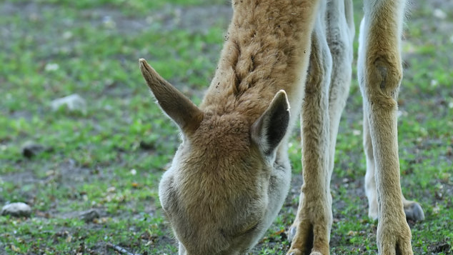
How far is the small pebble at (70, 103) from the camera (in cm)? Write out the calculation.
Opposite edges: (50, 102), (86, 105)
Real span ≈ 22.5 cm
Span in the image = √((86 − 50)² + (105 − 102)²) = 36 px
Focal length ≈ 2080 px
Depth = focal length × real span ÷ span in the image = 2080 × 22.5 ÷ 36 = 1300.0 cm
